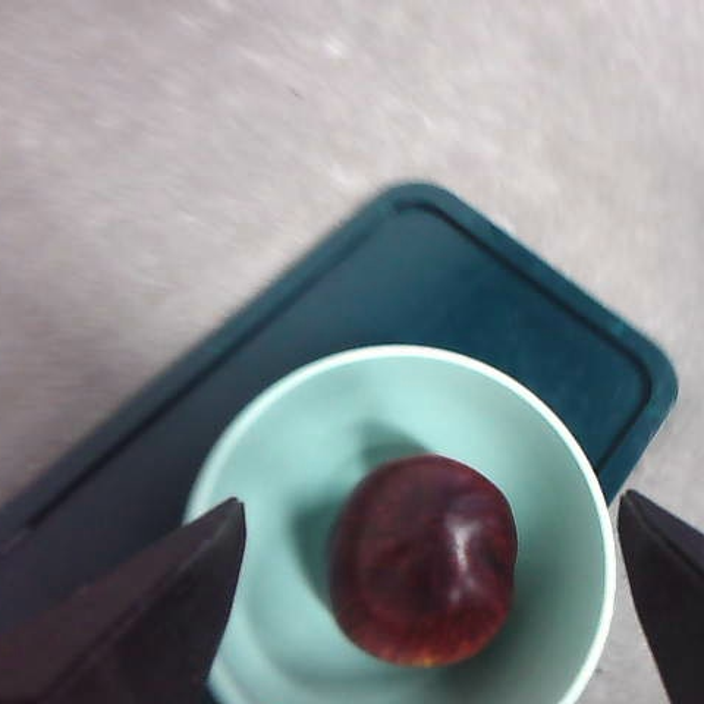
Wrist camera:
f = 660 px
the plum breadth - 0.056 meters.
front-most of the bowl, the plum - The plum.
